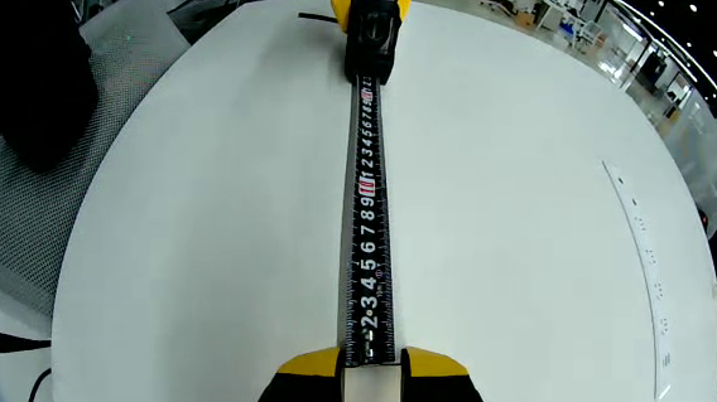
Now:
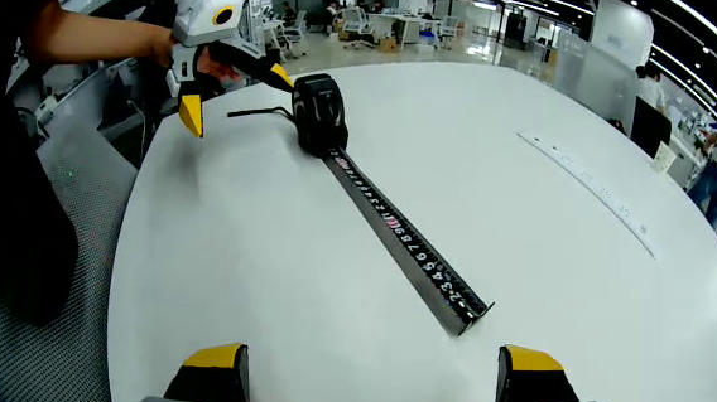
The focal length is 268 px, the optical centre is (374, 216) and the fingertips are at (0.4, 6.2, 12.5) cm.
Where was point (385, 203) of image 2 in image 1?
[378, 161]
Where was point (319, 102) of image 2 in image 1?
[365, 21]
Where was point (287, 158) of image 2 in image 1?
[323, 72]
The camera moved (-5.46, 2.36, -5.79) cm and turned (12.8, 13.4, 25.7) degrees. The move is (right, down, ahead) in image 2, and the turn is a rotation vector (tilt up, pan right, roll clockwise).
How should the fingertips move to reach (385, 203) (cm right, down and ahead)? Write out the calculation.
Match in image 1: (378, 161)
Lens distortion: small
With the camera's turn undone = (378, 161) rotated by (-12.8, -13.4, -25.7) degrees = (305, 237)
Disparity in x = 305 - 385 = -80 px
Pixels from centre = 305 - 374 = -69 px
Depth = (focal length · move right - pixels from centre · move ahead) / disparity = (268 · (-5.46) - (-69) · (-5.79)) / (-80) = (-1463.28 - 399.51) / (-80) = -1862.79 / (-80) = 23.3 cm
Right of the camera = (x - centre x) · depth / focal length = (385 - 374) · 23.3 / 268 = 1.0 cm
Down from the camera = (y - centre y) · depth / focal length = (203 - 216) · 23.3 / 268 = -1.1 cm
Offset = (right, down, depth) - fingertips = (1.0, -1.1, 23.3) - (0.4, 6.2, 12.5) = (0.6, -7.3, 10.8) cm
Is that point where the fingertips would close? no
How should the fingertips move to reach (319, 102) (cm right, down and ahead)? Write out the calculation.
Match in image 1: (365, 21)
Lens distortion: too large to triangulate
Depth by eye ≈ 26.2 cm
Right of the camera ≈ -5.8 cm
Down from the camera ≈ -12.2 cm
Offset = (right, down, depth) - fingertips = (-5.8, -12.2, 26.2) - (0.4, 6.2, 12.5) = (-6.2, -18.4, 13.7) cm
Is that point where the fingertips would close? no
